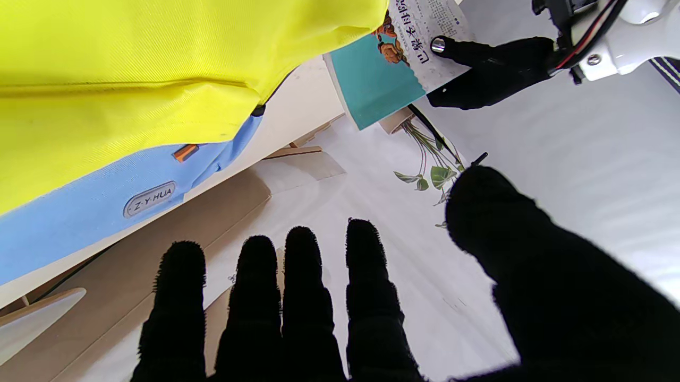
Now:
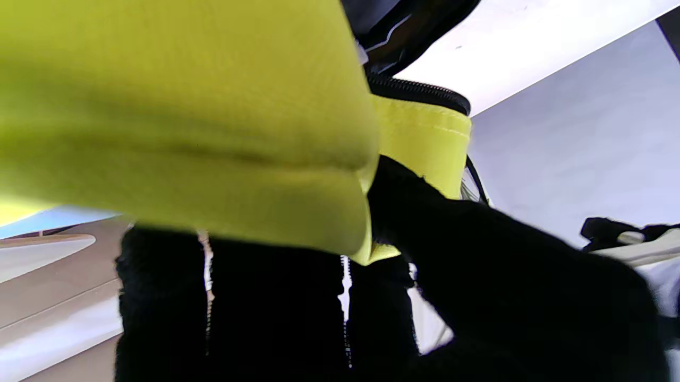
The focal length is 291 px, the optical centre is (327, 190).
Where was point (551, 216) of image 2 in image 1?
[503, 135]
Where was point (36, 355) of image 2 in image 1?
out of view
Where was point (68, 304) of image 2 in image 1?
[81, 361]
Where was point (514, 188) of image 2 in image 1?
[464, 121]
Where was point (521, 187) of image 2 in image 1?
[470, 119]
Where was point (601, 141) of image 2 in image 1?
hidden
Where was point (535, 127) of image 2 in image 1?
hidden
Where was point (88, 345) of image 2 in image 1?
out of view
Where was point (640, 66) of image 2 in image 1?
out of view
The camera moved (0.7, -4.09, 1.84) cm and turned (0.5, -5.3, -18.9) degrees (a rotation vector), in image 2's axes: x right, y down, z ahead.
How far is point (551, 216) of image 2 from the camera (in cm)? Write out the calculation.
In image 1: (503, 135)
Lens distortion: small
Corrected for the turn = (503, 135) rotated by (-0.5, 5.3, 18.9) degrees = (550, 202)
Parallax in y = 202 − 216 = -14 px
Pixels from centre = 202 − 190 = 12 px
Depth = (focal length × move down − pixels from centre × move ahead) ÷ parallax = (291 × (-4.09) − 12 × 1.84) ÷ (-14) = (-1190.19 − 22.08) ÷ (-14) = -1212.27 ÷ (-14) = 86.6 cm
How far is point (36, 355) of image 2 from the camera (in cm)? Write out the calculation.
In image 1: out of view, so can't triangulate
Depth ≈ 40.3 cm
